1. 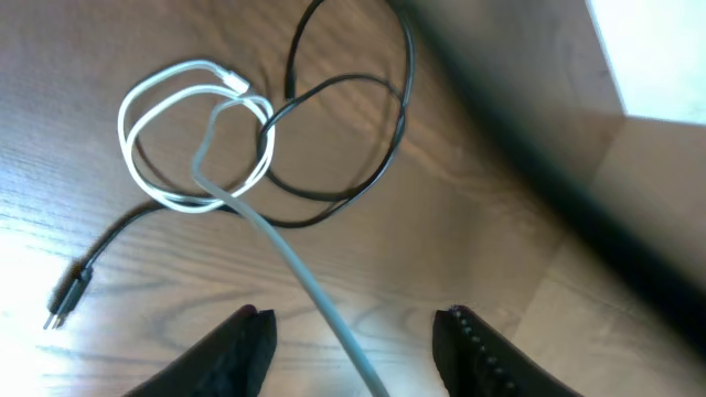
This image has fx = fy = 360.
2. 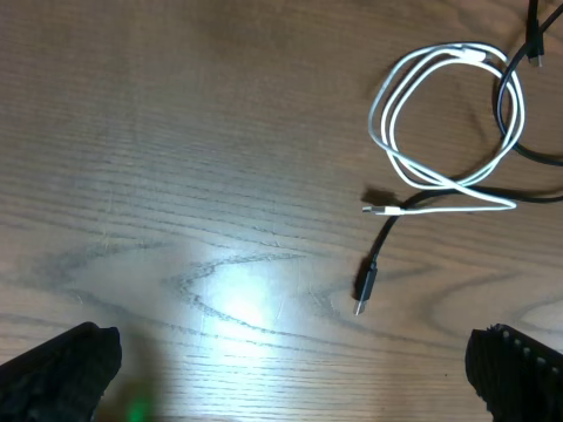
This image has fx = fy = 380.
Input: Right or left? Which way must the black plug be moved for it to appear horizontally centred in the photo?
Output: left
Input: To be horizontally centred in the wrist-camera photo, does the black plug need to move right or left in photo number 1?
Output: right
